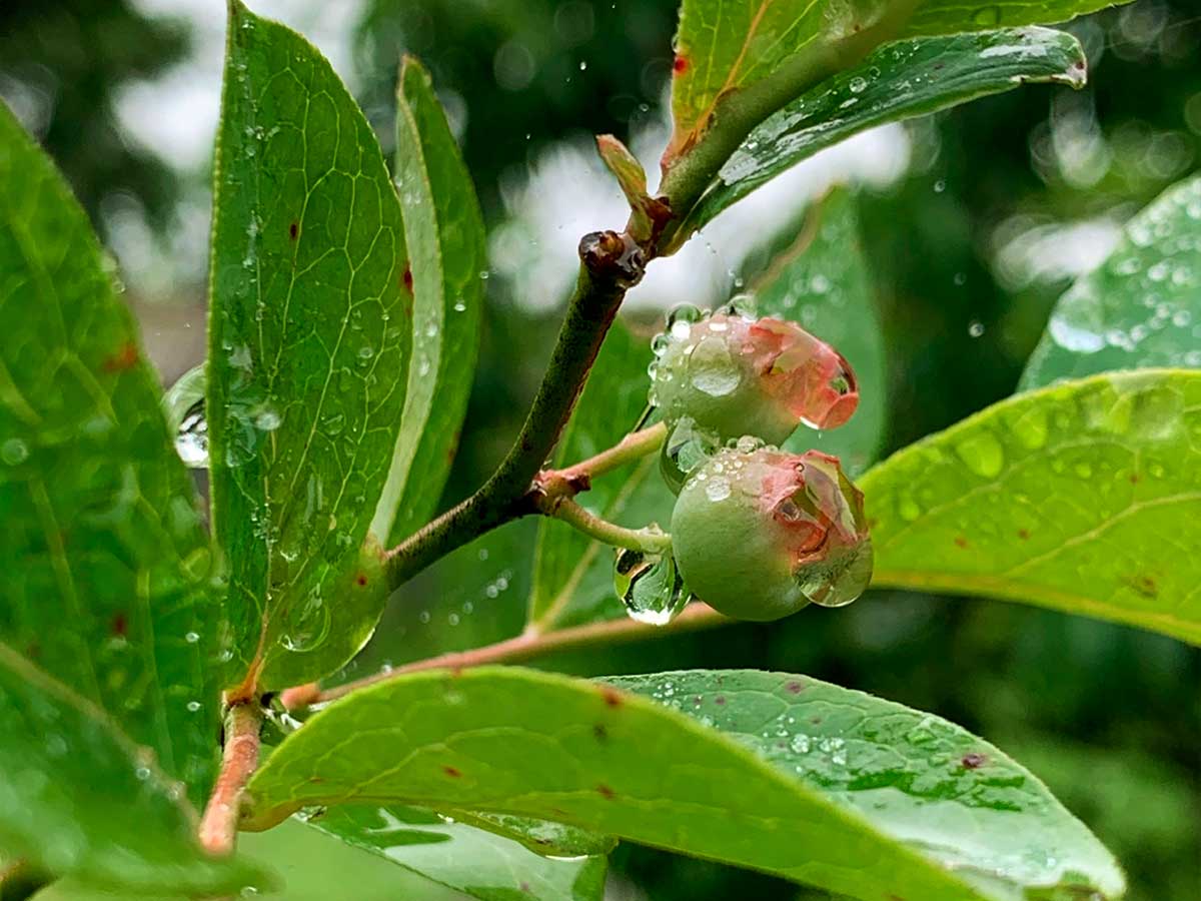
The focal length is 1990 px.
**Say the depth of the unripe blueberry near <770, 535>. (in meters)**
0.083 meters

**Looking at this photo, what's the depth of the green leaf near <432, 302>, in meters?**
0.104 meters

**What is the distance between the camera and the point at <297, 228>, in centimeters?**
8.3 centimeters

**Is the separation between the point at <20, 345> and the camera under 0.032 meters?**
No

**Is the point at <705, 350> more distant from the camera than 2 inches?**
Yes

